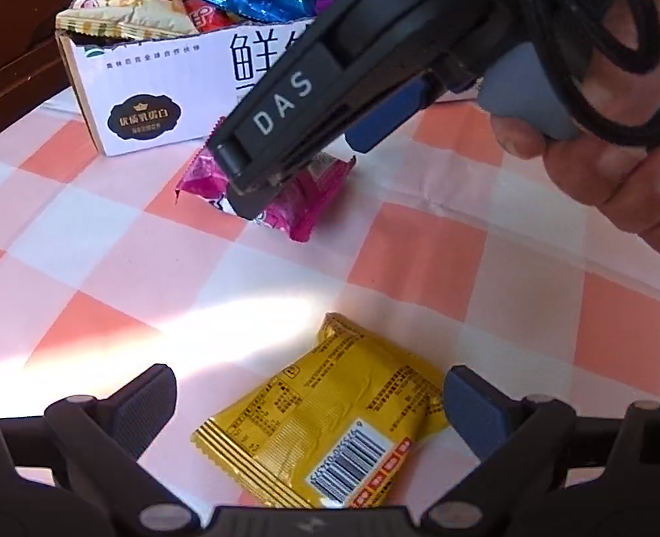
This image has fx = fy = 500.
[INFO] which nearer the yellow pack at pixel (324,421) vs the checkered cloth at pixel (18,261): yellow pack
[INFO] which nearer the spot at (247,364) vs the spot at (244,403): spot at (244,403)
[INFO] which nearer the spot at (330,100) vs the spot at (91,257): spot at (330,100)
[INFO] which nearer the spot at (606,372) vs the spot at (322,437): spot at (322,437)
[INFO] the spot at (260,474) z distance from camera (m): 0.16
[INFO] point-to-point distance the yellow pack at pixel (324,421)–the checkered cloth at pixel (18,261) (m): 0.18
[INFO] range the spot at (330,100) to the spot at (322,437) (m): 0.11
